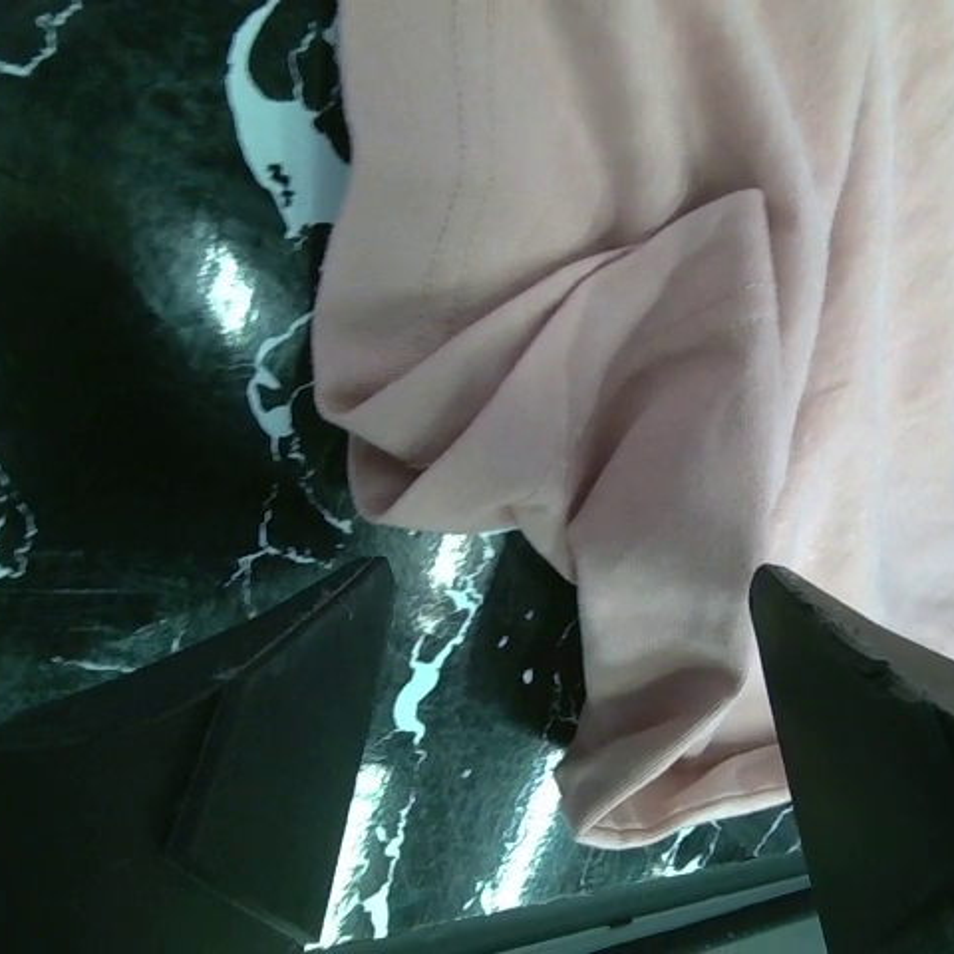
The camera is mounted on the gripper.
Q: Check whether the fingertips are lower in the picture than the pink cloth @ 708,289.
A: Yes.
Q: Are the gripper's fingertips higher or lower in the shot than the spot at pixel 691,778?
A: In the shot, the gripper's fingertips appear higher than the spot at pixel 691,778.
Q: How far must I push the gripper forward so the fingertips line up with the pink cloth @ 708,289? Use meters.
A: Estimated 0.050 meters.
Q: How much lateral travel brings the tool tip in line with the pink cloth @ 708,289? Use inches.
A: My estimate is 1.1 inches to the right.
